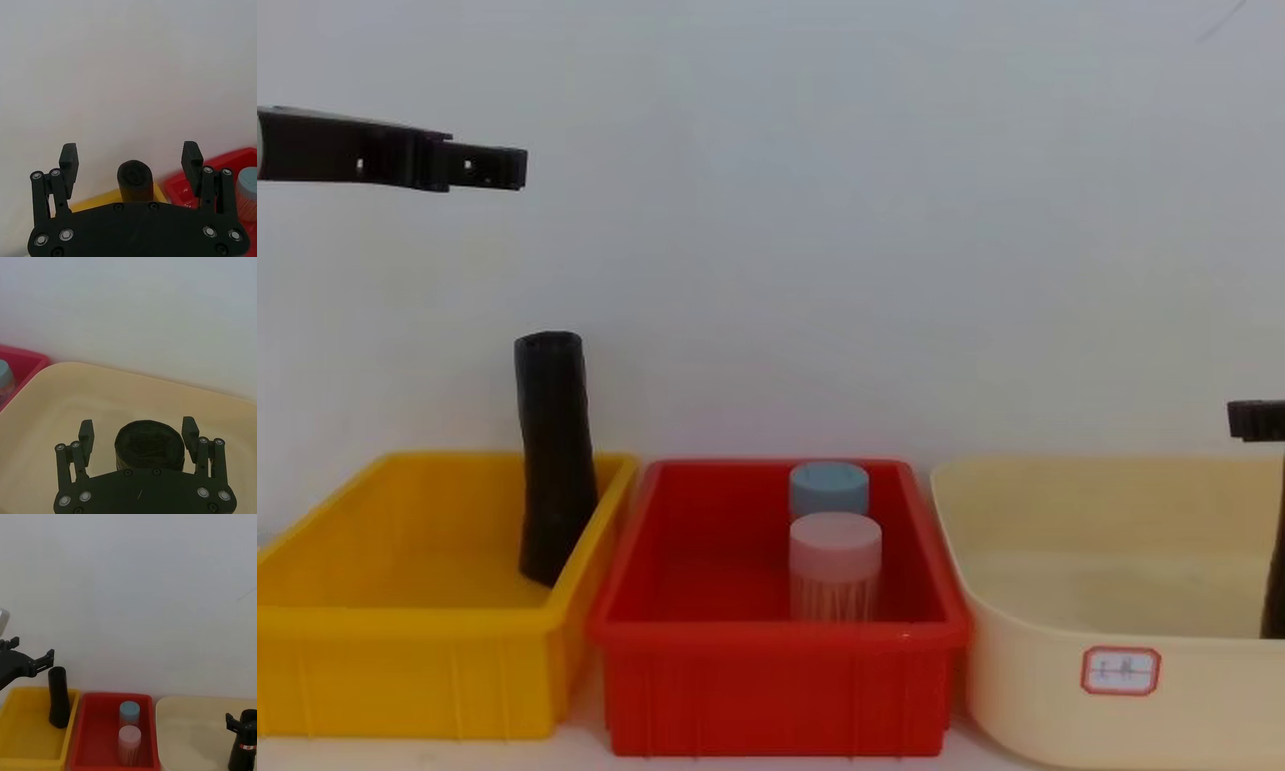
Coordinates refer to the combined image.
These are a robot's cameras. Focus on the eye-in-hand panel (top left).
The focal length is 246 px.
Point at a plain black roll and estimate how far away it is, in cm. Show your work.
Pixel: (135, 176)
Edges: (118, 182), (152, 180)
Size in pixels = √((152 − 118)² + (182 − 180)²) = 34 px
Actual size ≈ 4.1 cm
Depth = focal length × actual size ÷ size in pixels = 246 × 4.1 ÷ 34 = 29.7 cm
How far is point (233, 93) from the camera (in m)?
0.358
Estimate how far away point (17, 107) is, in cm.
26.6
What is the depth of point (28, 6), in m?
0.222
